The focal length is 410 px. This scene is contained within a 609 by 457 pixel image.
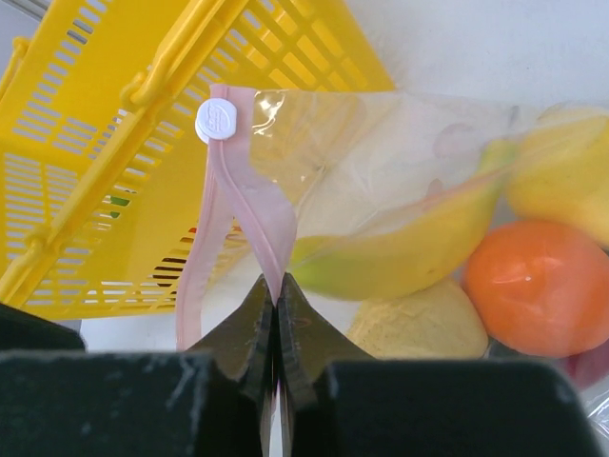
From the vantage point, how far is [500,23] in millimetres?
377

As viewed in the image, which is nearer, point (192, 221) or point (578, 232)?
point (578, 232)

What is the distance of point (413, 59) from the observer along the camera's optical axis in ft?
1.38

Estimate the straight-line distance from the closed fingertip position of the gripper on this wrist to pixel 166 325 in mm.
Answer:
458

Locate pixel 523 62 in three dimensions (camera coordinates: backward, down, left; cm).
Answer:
(-35.8, -14.1, -18.4)

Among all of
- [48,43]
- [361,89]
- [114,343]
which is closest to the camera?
[361,89]

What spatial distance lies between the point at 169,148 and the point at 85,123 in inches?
13.36

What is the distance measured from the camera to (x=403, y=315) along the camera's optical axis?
25.0cm

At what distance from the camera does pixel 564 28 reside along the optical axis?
0.34 meters

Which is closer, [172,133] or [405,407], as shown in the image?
[405,407]

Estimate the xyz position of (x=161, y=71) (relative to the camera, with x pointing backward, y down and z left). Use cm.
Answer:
(-24.4, -9.6, 8.9)

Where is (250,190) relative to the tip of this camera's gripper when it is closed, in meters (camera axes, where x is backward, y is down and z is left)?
(-0.003, -0.032, 0.007)

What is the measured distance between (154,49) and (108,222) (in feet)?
1.02

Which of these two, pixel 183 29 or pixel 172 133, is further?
pixel 172 133

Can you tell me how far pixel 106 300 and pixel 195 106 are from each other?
0.820 feet

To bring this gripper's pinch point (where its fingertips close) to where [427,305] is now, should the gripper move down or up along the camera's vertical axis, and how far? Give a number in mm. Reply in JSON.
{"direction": "down", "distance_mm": 29}

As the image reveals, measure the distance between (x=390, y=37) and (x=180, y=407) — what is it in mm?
479

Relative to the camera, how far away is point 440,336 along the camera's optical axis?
25.0cm

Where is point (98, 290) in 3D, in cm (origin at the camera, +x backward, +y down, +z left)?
(-39.6, 6.2, 20.9)

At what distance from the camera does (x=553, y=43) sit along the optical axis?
347mm

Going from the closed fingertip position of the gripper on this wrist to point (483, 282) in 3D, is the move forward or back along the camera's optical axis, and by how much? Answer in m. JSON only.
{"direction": "forward", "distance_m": 0.114}

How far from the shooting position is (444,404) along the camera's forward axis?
0.03m

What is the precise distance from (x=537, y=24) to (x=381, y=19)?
6.35 inches

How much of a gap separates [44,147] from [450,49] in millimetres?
527

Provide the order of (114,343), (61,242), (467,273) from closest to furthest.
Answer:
(467,273), (61,242), (114,343)

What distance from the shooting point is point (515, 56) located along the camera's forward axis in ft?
1.19

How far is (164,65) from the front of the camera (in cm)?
24.2
